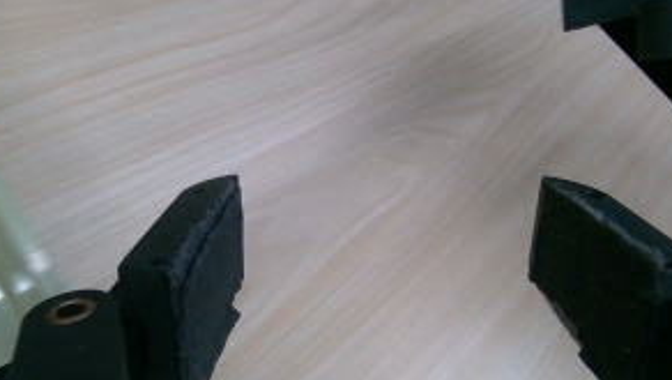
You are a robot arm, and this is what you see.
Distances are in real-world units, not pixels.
Q1. What's the spatial distance between the point at (178, 231) and the point at (539, 155)?
A1. 33.7 cm

Q2. What's the spatial distance between the point at (502, 100) and the point at (270, 332)?
A2. 25.1 cm

Q3. What's the spatial distance between the point at (67, 236) and the point at (523, 286)?
A3. 24.6 cm

Q4. Range to the point at (523, 286)?
A4. 29.9 cm

Q5. If I'm looking through this camera, how far away is the point at (194, 123)?
A5. 26.5 cm

Q6. Depth of the point at (539, 155) from the viewer?
A6. 36.2 cm

